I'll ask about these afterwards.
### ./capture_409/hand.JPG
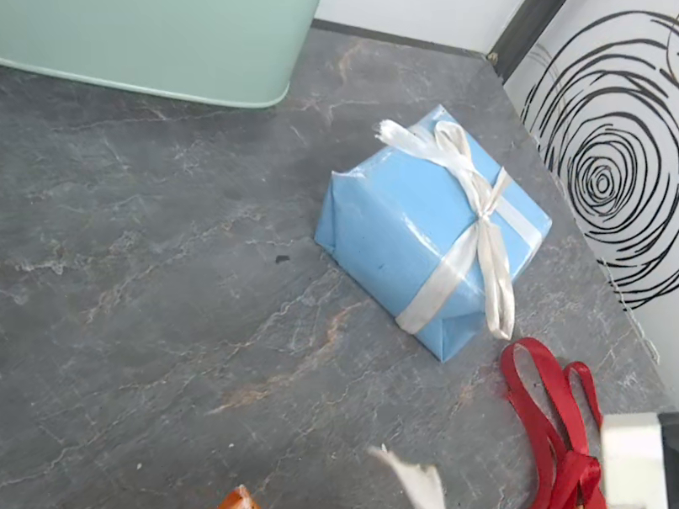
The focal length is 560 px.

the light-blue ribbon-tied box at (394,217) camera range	390 mm
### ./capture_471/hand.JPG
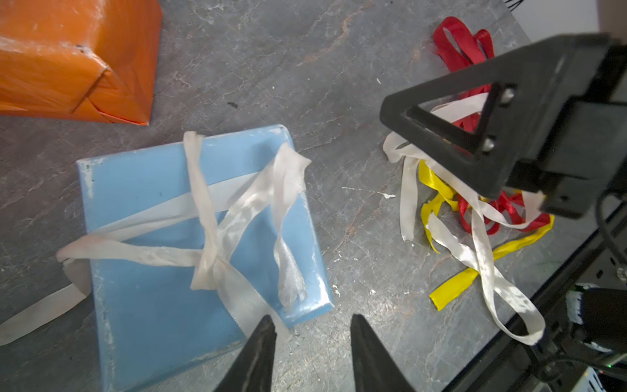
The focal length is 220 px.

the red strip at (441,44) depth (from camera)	329 mm
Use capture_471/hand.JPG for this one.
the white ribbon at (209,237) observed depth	127 mm
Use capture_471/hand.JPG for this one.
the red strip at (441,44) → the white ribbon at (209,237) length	403 mm
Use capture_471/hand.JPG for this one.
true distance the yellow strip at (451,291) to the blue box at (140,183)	307 mm
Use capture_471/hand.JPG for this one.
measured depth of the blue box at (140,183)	134 mm
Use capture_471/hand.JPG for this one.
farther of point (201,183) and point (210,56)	Point (210,56)
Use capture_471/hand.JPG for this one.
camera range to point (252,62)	263 mm
